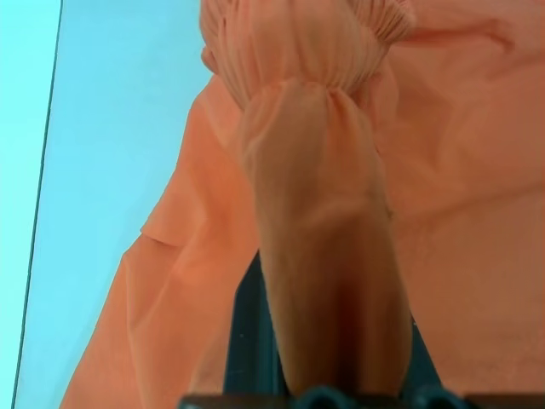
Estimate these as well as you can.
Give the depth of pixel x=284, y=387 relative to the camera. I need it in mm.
Approximately 61 millimeters
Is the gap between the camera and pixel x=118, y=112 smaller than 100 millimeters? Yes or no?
No
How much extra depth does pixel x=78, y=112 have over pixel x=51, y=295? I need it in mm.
Approximately 39 millimeters
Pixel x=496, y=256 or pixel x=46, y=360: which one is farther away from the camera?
Pixel x=46, y=360
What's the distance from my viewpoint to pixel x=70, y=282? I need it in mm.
Approximately 218 millimeters
